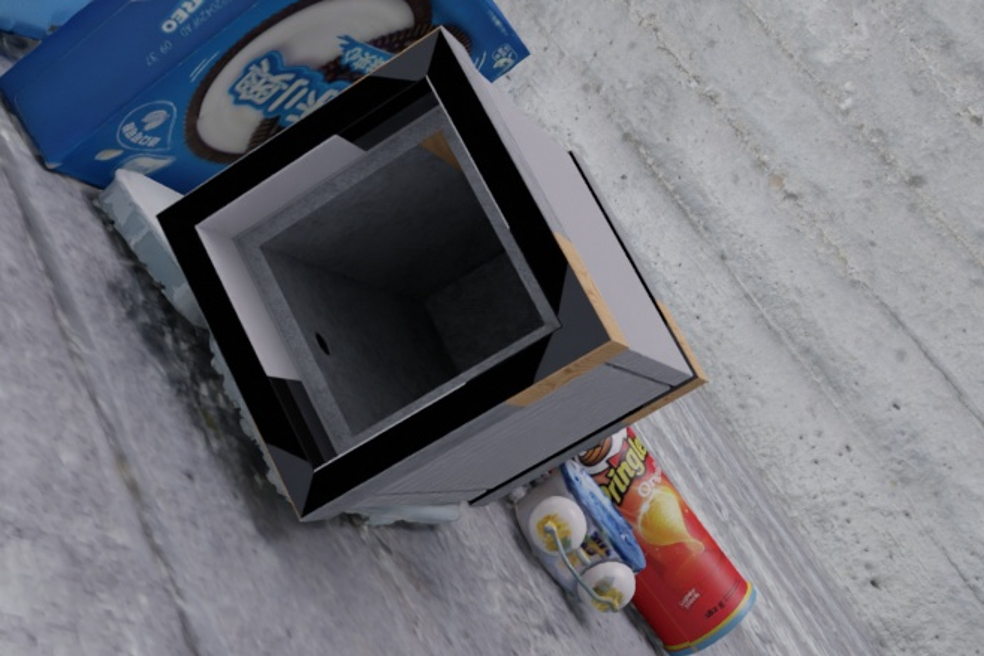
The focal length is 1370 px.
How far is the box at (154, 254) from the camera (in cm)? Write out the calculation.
Edges: (115, 171), (432, 525)
True size ≈ 23.6 cm
Size in pixels = √((432 − 115)² + (525 − 171)²) = 475 px
Distance from the camera = focal length × true size / size in pixels = 1370 × 23.6 / 475 = 68.1 cm
